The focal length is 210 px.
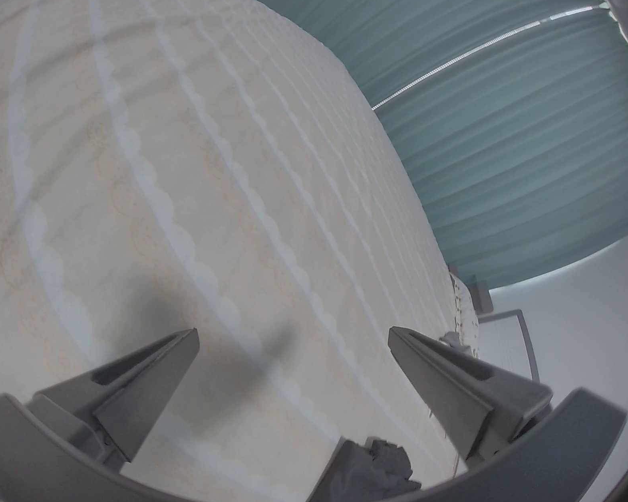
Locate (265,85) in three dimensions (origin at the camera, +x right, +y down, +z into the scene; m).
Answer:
(-0.066, -0.239, 0.239)

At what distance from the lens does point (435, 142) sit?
3.877ft

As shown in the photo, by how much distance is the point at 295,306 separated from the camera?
0.184m

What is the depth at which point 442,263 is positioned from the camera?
3.621 ft

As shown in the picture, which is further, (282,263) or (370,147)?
(370,147)

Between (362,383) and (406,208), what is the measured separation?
611 mm

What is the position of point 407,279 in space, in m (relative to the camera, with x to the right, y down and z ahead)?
(0.217, 0.069, 0.465)

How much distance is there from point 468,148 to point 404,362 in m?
1.581

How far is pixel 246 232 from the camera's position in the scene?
0.533ft

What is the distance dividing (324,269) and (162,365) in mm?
186

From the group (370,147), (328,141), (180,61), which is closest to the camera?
(180,61)

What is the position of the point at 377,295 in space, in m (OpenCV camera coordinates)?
(0.098, 0.070, 0.316)

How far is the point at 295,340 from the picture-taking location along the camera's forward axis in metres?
0.174

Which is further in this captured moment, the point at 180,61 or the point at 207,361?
the point at 180,61

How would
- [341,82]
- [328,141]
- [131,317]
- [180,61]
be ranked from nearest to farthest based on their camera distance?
[131,317], [180,61], [328,141], [341,82]

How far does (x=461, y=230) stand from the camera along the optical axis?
1.405 metres

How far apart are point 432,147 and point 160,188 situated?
1.563 m

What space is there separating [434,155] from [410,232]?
99.0 centimetres

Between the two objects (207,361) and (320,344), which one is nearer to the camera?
(207,361)

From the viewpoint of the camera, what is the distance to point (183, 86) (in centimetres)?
13.8

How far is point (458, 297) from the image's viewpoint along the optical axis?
1143 millimetres

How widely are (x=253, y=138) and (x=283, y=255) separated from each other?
0.129m

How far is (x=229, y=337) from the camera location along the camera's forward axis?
13.0cm
